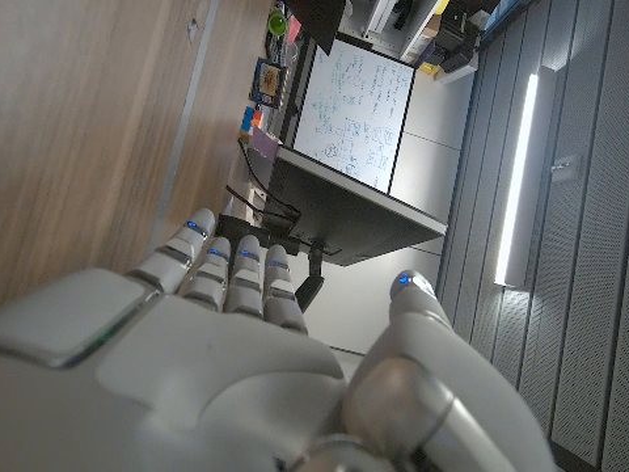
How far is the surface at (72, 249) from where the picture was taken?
Depth: 0.15 m.

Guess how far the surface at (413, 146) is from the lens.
Depth: 2.61 m.

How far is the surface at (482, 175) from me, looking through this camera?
Estimated at 2.26 m.

